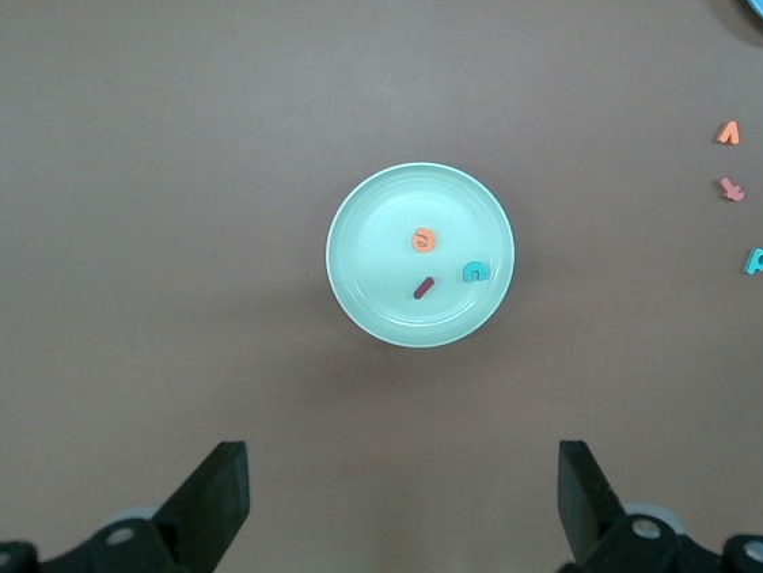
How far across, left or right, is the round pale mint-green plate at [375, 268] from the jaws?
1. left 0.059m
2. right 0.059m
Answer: 1.
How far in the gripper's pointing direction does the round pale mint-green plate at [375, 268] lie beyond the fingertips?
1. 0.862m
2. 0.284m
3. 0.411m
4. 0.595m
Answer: 3.
